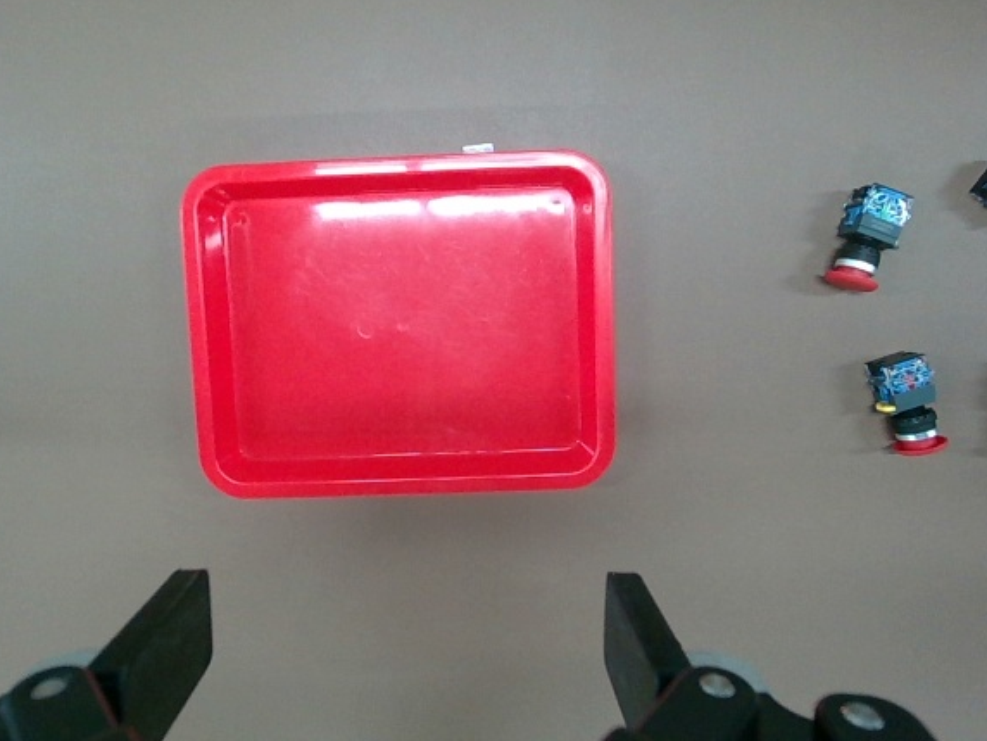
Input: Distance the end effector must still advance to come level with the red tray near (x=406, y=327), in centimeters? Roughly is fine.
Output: ~40 cm
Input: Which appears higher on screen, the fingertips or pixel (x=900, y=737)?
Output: the fingertips
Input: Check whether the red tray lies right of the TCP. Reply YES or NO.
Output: NO
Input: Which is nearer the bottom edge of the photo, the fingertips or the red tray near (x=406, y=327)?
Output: the fingertips
